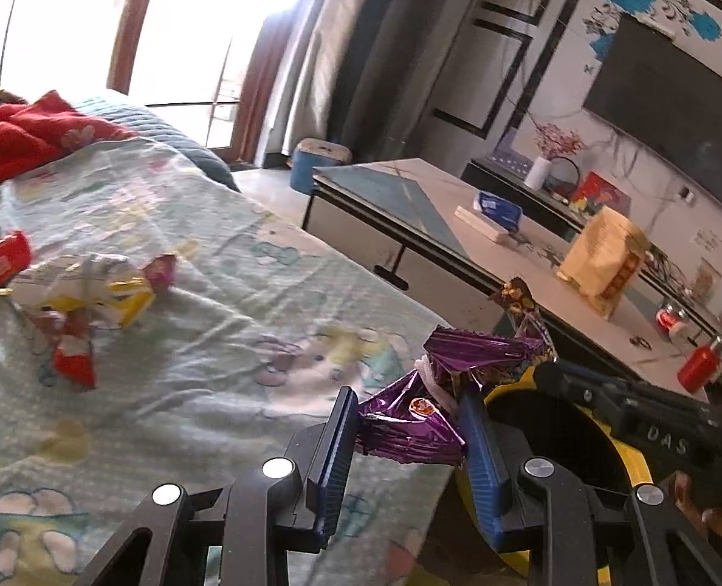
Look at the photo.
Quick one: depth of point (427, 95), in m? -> 2.08
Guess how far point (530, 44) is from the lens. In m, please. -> 1.85
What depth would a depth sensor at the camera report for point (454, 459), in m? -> 0.10
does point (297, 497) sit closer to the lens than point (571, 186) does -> Yes.
